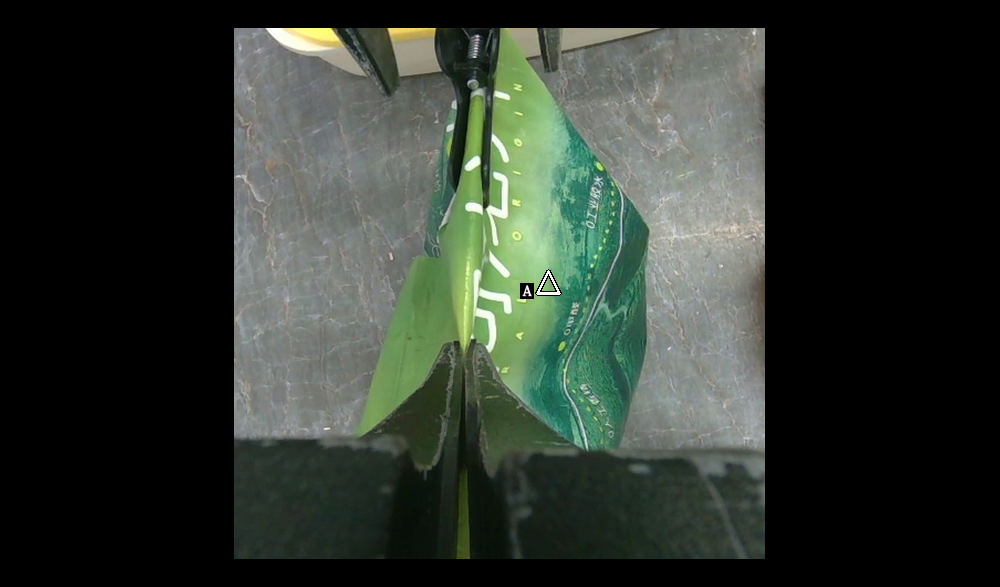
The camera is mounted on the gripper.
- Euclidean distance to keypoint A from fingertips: 5.1 cm
